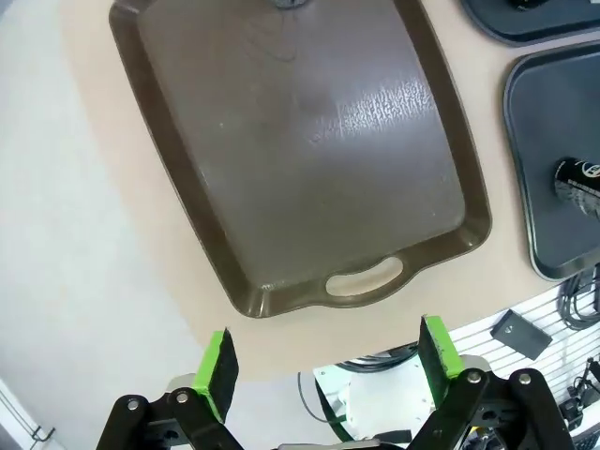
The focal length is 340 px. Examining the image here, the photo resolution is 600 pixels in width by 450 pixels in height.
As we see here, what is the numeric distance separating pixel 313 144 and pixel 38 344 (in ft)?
8.436

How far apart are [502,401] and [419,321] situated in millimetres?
305

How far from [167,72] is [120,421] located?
1.060ft

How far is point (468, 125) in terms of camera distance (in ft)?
0.900

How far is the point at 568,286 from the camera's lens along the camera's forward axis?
484 millimetres

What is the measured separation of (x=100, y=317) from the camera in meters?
1.598

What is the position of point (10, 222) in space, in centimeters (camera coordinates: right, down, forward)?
(-166.8, -3.8, 145.4)

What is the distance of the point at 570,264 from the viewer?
32.9 centimetres

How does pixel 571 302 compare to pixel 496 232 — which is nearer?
pixel 496 232

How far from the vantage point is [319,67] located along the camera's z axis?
0.958ft

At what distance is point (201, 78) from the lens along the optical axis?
0.306 metres

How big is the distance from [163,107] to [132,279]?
4.524 ft

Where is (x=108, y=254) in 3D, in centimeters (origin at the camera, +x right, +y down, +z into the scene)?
(-90.9, 12.0, 143.9)

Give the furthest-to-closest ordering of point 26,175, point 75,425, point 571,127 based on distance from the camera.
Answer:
point 75,425
point 26,175
point 571,127

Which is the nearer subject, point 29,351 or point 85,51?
point 85,51

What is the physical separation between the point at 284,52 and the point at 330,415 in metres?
0.626

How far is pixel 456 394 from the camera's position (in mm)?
86

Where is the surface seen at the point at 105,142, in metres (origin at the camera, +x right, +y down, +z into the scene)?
(-0.226, -0.100, 0.343)

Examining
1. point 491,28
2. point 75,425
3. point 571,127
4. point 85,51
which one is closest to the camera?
point 491,28

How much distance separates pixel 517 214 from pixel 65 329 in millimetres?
2278

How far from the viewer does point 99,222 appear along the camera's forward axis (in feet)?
4.533

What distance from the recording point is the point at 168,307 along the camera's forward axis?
4.950 ft

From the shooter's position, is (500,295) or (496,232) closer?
(496,232)
